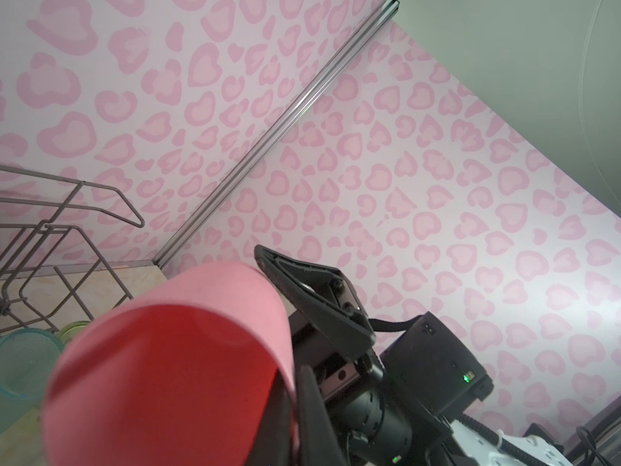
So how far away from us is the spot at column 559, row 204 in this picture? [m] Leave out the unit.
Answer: 0.690
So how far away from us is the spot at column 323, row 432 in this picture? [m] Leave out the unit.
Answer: 0.065
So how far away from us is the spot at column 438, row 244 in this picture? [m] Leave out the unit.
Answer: 0.712
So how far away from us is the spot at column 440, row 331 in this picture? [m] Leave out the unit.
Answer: 0.211
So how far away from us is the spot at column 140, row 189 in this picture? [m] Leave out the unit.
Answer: 0.525
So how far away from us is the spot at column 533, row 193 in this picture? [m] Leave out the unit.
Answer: 0.697
